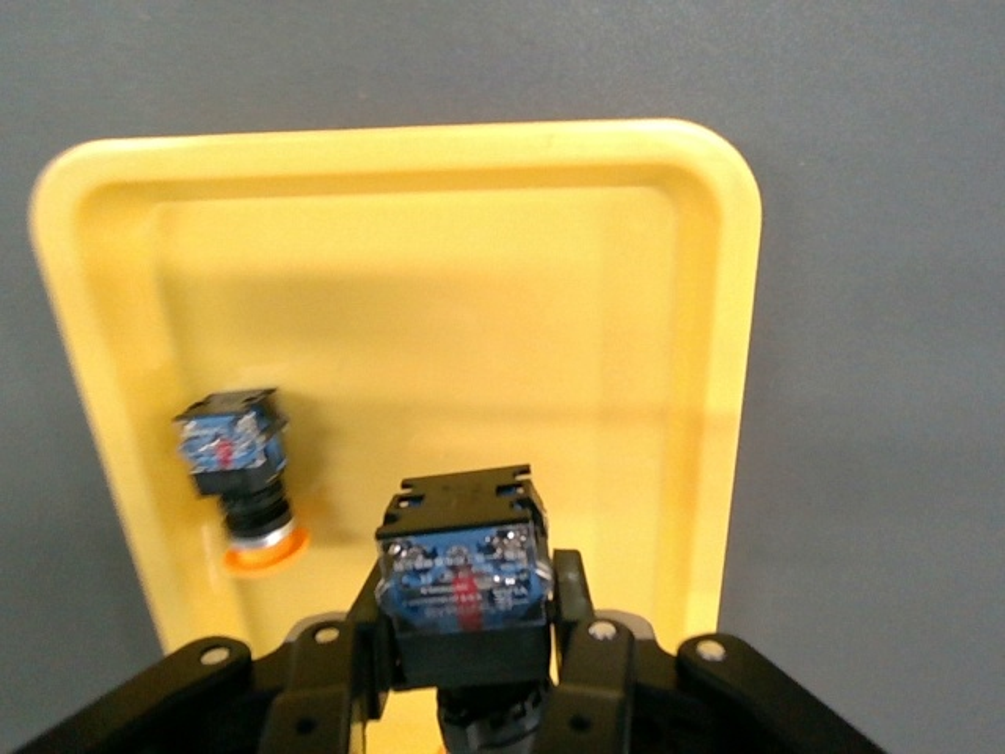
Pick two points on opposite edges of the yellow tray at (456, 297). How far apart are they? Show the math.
True size ≈ 26.5 cm
Opposite edges: (81, 391), (742, 383)
Apparent size = √((742 - 81)² + (391 - 383)²) = 661 px
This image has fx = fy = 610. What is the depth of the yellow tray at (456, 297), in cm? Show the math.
Depth = focal length × true size / apparent size = 610 × 26.5 / 661 = 24.5 cm
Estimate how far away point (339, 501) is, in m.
0.292
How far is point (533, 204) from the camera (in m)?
0.241
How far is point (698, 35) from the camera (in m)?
0.220
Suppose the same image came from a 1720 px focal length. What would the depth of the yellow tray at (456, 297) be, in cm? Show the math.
Depth = focal length × true size / apparent size = 1720 × 26.5 / 661 = 69.0 cm
